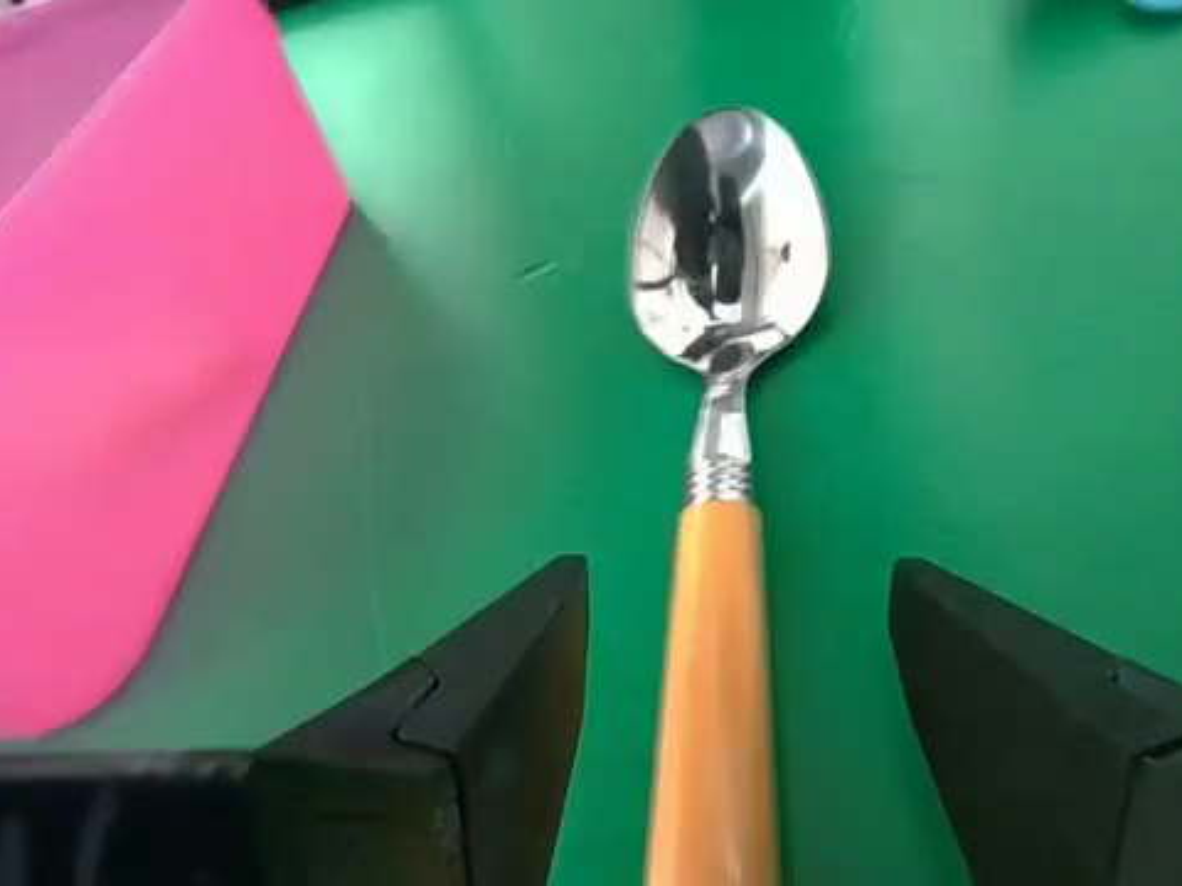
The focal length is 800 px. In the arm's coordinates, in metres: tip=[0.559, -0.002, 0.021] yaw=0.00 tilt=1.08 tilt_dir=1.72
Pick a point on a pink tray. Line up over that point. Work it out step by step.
Pink tray: pixel (45, 370)
Spot straight below the gripper: (750, 608)
Gap right in the image ≈ -0.115 m
Gap up in the image ≈ 0.043 m
Image right, in the arm's axes = (cos(yaw), sin(yaw)) = (cos(0.00), sin(0.00)) = (1.000, 0.000)
Image up, in the arm's axes = (-sin(yaw), cos(yaw)) = (0.000, 1.000)
Move = gap right × image right + gap up × image up = -0.115 × (1.000, 0.000) + 0.043 × (0.000, 1.000) = (-0.115, 0.043) m
Goal = tip + move = (0.559, -0.002) + (-0.115, 0.043) = (0.444, 0.041) m
Distance to move = √((-0.115)² + 0.043²) = 0.123 m
Lined up already (within 0.02 m)? 0.123 ≥ 0.02, so no
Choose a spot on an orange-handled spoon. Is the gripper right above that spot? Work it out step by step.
Orange-handled spoon: pixel (720, 493)
Spot straight below the gripper: (750, 608)
Gap right in the image ≈ -0.003 m
Gap up in the image ≈ 0.020 m
Image right, in the arm's axes = (cos(yaw), sin(yaw)) = (cos(0.00), sin(0.00)) = (1.000, 0.000)
Image up, in the arm's axes = (-sin(yaw), cos(yaw)) = (0.000, 1.000)
Move = gap right × image right + gap up × image up = -0.003 × (1.000, 0.000) + 0.020 × (0.000, 1.000) = (-0.003, 0.020) m
Goal = tip + move = (0.559, -0.002) + (-0.003, 0.020) = (0.556, 0.018) m
Distance to move = √((-0.003)² + 0.020²) = 0.02022 m
Lined up (within 0.02 m)? 0.02022 ≥ 0.02, so no
